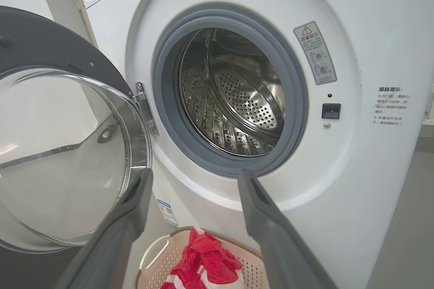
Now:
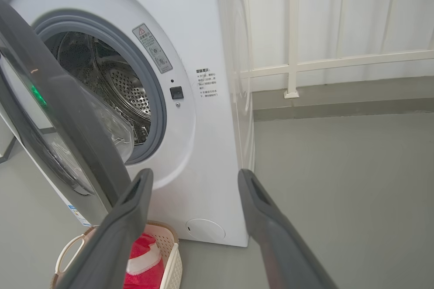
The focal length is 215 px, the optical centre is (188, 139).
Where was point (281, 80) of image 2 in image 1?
hidden
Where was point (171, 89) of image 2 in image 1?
[324, 105]
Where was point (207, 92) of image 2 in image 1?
[386, 119]
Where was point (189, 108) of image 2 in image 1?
[344, 132]
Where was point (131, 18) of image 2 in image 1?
[300, 15]
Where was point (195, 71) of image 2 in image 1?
[378, 89]
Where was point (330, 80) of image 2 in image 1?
out of view
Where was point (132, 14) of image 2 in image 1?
[302, 10]
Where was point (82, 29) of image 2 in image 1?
[229, 25]
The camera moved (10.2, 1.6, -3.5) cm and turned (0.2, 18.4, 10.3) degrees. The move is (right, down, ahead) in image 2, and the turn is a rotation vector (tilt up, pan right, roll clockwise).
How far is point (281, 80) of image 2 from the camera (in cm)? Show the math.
Same point in image 1: hidden, so can't triangulate
Depth ≈ 109.7 cm
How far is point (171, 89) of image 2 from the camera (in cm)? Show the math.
Same point in image 1: (324, 105)
Lens distortion: small
With the camera's turn undone = (324, 105) rotated by (-0.2, -18.4, -10.3) degrees = (235, 95)
Parallax in x = 235 − 171 = 64 px
Pixels from centre = 235 − 188 = 47 px
Depth = (focal length × move right − pixels from centre × move ahead) / parallax = (215 × 10.2 − 47 × (-3.5)) / 64 = (2193 − (-164.5)) / 64 = 2357.5 / 64 = 36.8 cm
